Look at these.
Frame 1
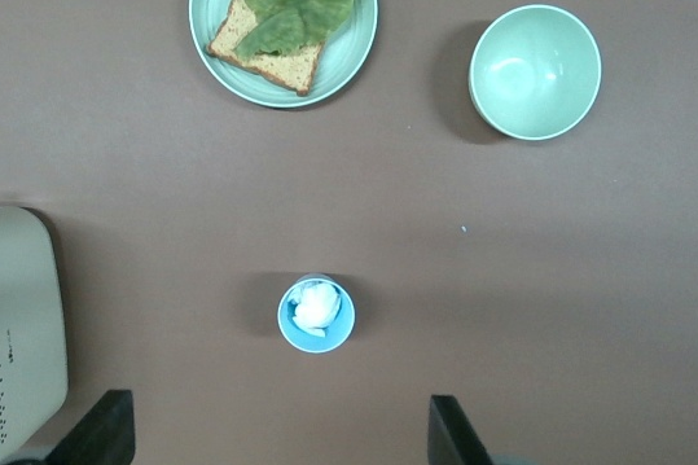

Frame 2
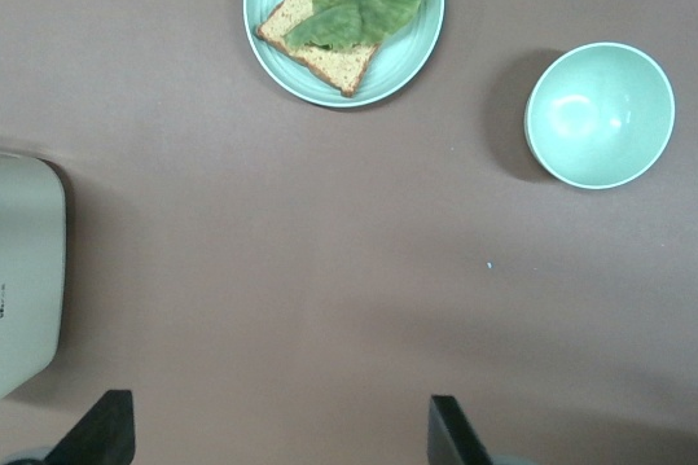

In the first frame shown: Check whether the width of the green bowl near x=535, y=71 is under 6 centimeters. nope
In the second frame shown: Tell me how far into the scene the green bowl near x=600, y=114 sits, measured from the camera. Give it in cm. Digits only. 50.4
